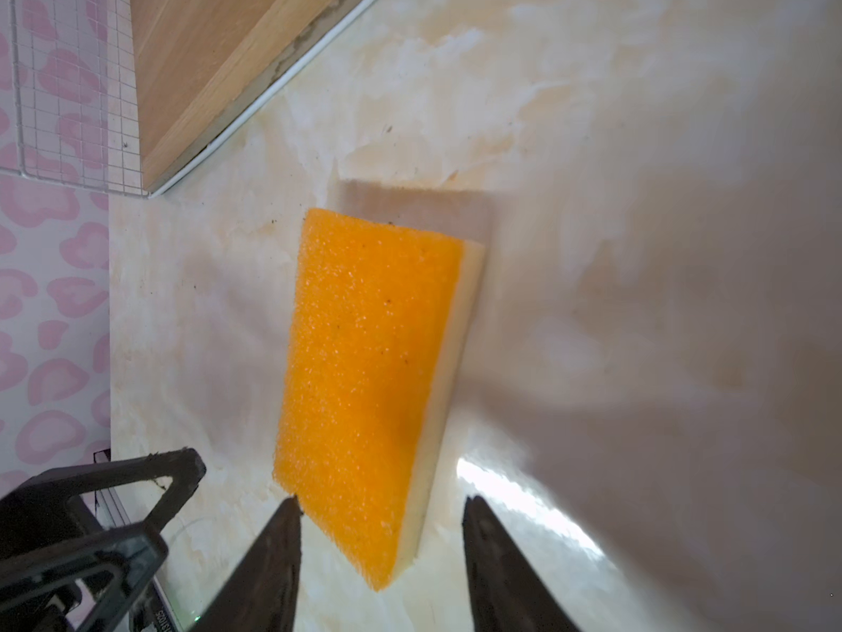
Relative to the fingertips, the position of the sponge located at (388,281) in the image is higher.
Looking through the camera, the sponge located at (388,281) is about 11.4 centimetres away.
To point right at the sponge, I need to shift 0.4 centimetres to the right and 4.4 centimetres up.
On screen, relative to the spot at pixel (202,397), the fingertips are lower.
